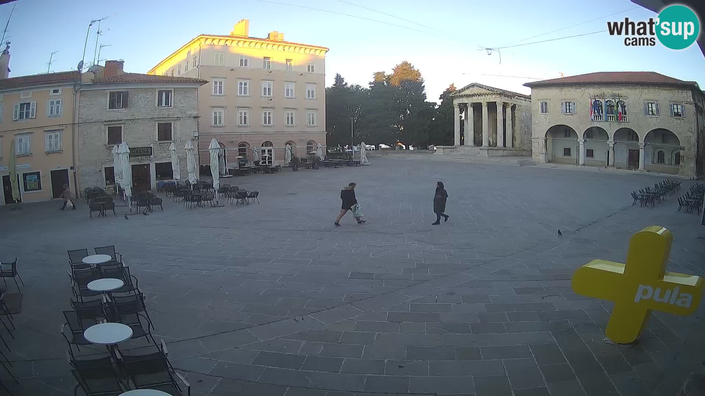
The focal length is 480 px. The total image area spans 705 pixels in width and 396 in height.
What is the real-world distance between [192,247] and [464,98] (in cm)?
5007

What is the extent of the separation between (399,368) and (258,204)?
15023mm

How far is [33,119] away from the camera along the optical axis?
1568cm

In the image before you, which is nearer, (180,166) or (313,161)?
(180,166)

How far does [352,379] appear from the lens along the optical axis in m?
5.23

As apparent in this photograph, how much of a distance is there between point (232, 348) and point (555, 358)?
3.89 m

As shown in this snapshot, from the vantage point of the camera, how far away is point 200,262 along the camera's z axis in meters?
10.3

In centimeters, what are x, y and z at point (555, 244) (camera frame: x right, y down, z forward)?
(504, 115, 1192)

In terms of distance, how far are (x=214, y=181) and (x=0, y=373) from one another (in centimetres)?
1472

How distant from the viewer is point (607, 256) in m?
10.6

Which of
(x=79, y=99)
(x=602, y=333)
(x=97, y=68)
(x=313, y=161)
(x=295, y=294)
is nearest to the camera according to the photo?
(x=602, y=333)

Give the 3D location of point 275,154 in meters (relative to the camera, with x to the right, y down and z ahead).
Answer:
(-6.93, -3.87, 43.03)

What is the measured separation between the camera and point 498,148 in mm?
53562

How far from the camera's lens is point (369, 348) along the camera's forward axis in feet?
19.7

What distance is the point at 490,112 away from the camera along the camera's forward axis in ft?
195

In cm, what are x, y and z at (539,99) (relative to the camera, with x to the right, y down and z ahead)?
(1747, -922, 4494)

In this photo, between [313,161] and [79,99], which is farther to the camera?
[313,161]

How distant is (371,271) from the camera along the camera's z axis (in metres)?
9.48

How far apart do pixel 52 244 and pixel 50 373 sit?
27.6ft

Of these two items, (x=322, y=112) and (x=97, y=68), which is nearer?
(x=97, y=68)

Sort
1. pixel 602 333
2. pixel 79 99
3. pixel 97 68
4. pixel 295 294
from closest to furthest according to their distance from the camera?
pixel 602 333, pixel 295 294, pixel 79 99, pixel 97 68

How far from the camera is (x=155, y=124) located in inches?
1085

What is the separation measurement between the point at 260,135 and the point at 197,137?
13.1 meters
